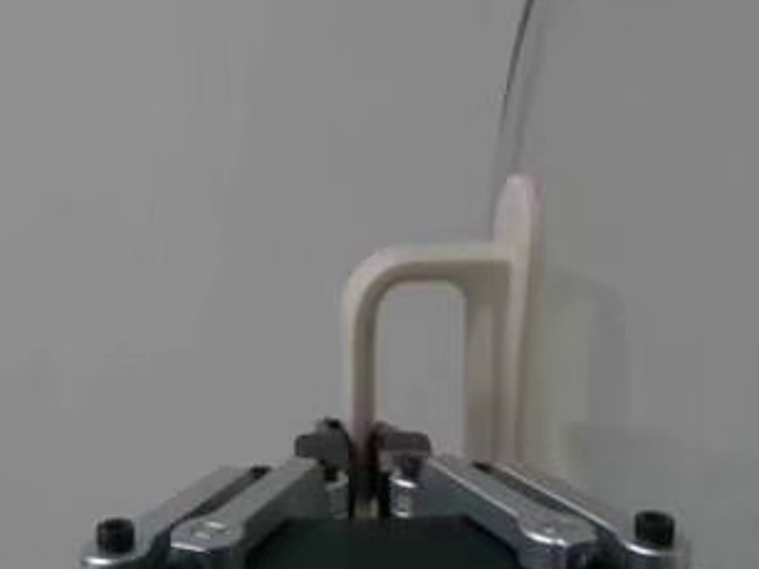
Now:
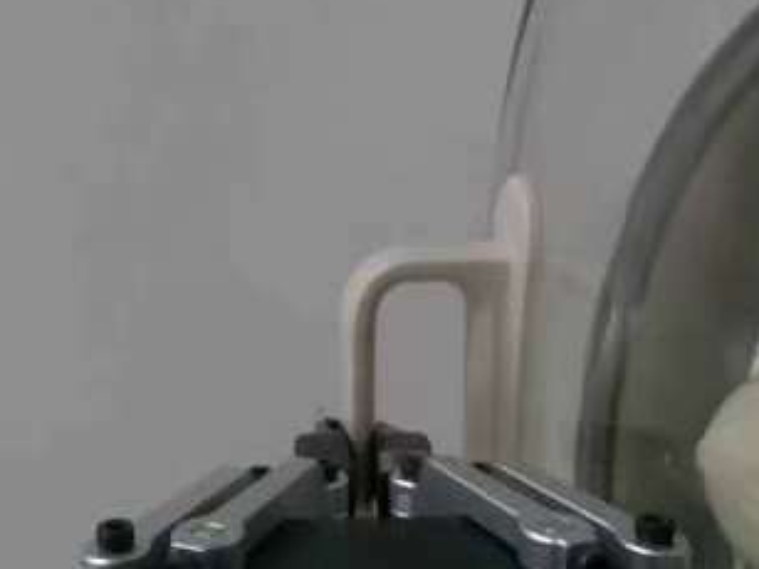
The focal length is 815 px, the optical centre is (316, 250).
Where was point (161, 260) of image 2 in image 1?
out of view
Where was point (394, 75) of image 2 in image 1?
out of view
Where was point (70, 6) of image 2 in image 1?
out of view
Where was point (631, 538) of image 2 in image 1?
on the gripper
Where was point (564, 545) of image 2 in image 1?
on the gripper
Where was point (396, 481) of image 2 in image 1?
on the gripper
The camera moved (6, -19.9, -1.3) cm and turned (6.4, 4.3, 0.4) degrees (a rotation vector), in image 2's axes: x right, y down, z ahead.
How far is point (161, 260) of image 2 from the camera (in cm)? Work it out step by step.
In image 1: out of view, so can't triangulate
Estimated depth ≈ 50.7 cm
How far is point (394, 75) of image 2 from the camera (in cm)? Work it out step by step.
In image 1: out of view, so can't triangulate
Estimated depth ≈ 50.7 cm
